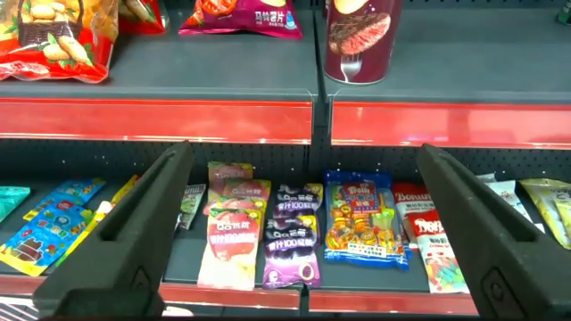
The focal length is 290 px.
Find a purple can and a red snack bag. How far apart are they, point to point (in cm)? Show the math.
Purple can: pixel (361, 19), depth ≈ 24.7 cm
Red snack bag: pixel (264, 17), depth ≈ 37.3 cm
Gap across the image ≈ 11.3 cm
Depth gap = 37.3 - 24.7 = 12.6 cm
Total distance = sqrt(gap across the image^2 + depth gap^2) = sqrt(11.3^2 + 12.6^2) = 16.9 cm
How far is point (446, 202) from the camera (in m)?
0.103
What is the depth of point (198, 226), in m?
0.649
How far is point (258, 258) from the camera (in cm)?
58.7
